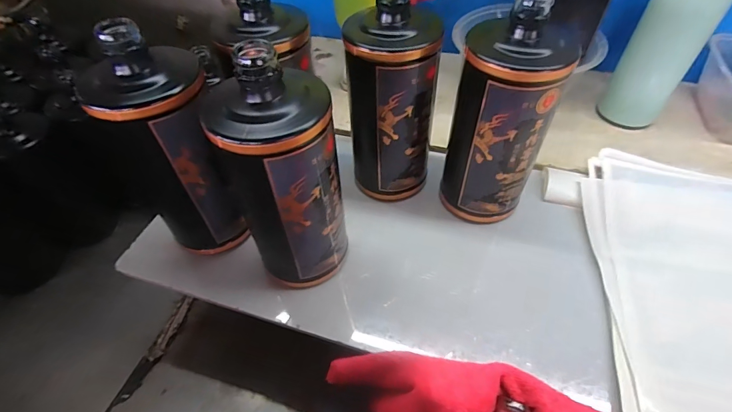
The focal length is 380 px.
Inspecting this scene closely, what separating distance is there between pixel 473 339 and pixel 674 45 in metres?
0.363

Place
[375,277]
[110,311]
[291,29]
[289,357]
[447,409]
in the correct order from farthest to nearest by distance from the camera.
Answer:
1. [110,311]
2. [289,357]
3. [375,277]
4. [291,29]
5. [447,409]

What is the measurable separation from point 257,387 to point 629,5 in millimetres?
616

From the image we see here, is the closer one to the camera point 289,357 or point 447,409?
point 447,409

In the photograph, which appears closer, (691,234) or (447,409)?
(447,409)

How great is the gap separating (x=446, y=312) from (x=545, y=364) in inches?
3.21

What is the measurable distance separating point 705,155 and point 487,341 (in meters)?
0.343

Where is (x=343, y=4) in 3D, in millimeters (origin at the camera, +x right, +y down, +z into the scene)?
(-25, -223, 415)

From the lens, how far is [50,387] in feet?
1.342

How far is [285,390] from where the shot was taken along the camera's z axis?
389mm

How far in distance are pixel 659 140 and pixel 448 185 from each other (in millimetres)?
265

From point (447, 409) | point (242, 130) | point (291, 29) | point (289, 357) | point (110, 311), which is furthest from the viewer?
point (110, 311)

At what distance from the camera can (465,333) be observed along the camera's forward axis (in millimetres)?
305

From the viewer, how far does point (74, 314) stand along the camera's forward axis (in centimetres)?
46.2

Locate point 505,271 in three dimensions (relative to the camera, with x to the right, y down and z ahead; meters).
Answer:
(0.129, 0.060, 0.347)

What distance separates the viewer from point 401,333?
30.7 centimetres

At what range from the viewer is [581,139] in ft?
1.428

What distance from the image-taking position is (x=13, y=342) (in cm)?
43.6

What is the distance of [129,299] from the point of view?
470 mm

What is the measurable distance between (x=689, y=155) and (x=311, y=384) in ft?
1.567

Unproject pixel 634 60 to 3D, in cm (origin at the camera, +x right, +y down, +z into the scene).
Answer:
(29.3, -15.9, 41.0)

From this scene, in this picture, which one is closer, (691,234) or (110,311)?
(691,234)

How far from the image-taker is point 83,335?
1.464ft
